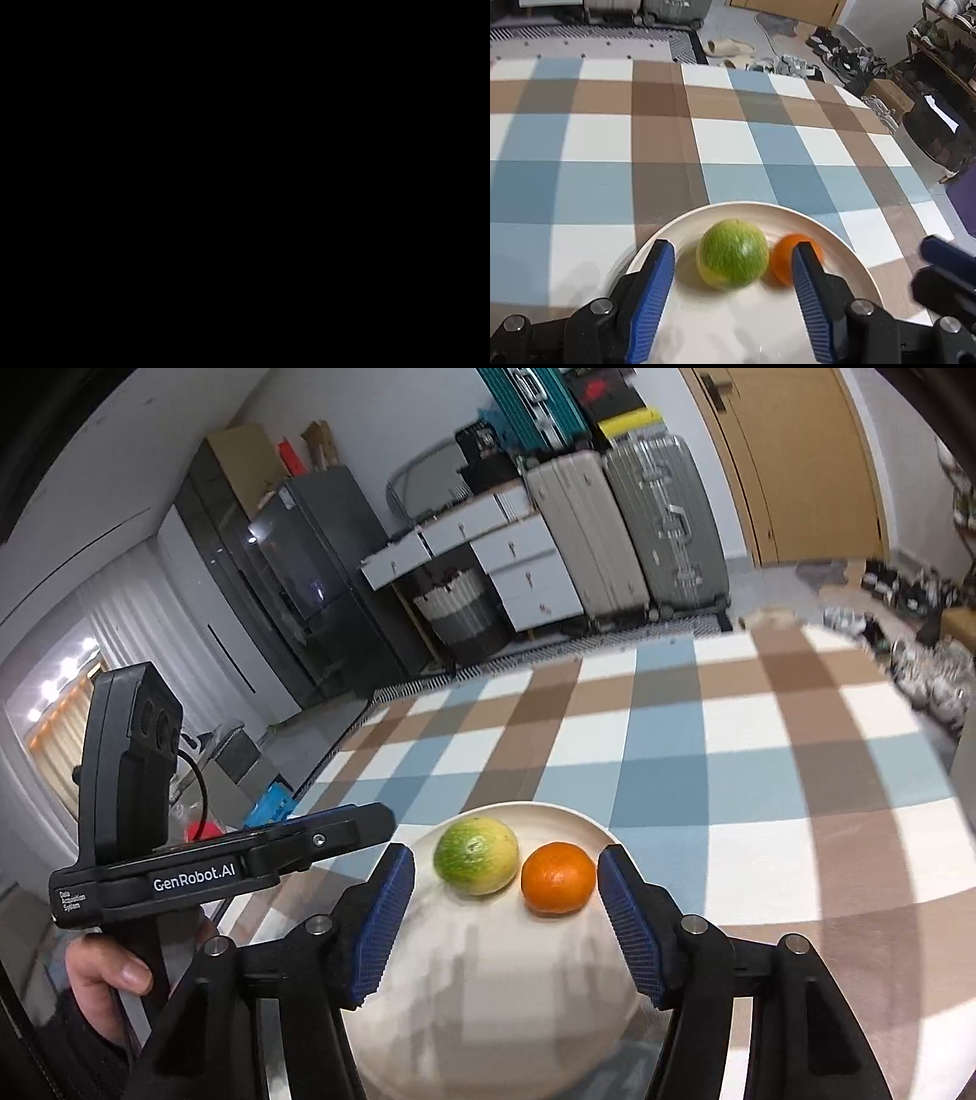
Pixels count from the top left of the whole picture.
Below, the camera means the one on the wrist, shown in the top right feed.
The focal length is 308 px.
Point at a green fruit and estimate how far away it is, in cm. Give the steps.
Pixel: (733, 253)
Endpoints: (732, 218), (732, 289)
Size in pixels = 289 - 218 = 71 px
True size: about 5.1 cm
Distance = focal length * true size / size in pixels = 308 * 5.1 / 71 = 22.1 cm
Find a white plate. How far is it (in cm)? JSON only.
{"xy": [842, 254], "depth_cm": 26.9}
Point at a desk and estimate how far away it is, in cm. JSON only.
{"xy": [542, 164], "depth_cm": 26.5}
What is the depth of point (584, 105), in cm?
33.5
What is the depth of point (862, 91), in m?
1.715
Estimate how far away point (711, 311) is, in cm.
22.2
